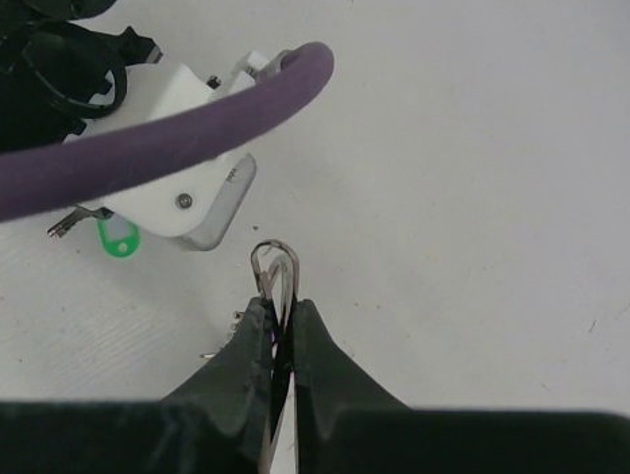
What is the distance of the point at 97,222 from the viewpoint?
32.0cm

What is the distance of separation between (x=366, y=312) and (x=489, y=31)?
27.6 centimetres

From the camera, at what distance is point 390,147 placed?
0.402m

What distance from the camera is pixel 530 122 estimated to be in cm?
45.1

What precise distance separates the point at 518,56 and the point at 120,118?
15.24 inches

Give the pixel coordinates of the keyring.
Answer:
[278,265]

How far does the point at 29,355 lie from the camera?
0.954 feet

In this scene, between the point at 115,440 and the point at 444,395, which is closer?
the point at 115,440

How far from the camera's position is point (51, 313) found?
0.300m

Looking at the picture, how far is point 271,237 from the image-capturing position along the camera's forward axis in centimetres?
35.4

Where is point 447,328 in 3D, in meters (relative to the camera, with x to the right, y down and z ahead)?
(0.094, 0.066, 0.378)

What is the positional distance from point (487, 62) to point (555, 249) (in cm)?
16.6

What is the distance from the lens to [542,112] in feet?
1.505

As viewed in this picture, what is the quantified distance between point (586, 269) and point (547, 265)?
38mm

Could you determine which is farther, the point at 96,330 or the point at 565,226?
the point at 565,226

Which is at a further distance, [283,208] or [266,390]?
[283,208]

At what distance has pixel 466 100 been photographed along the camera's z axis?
0.435m

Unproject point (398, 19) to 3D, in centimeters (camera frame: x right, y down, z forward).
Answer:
(6.8, -17.8, 43.5)
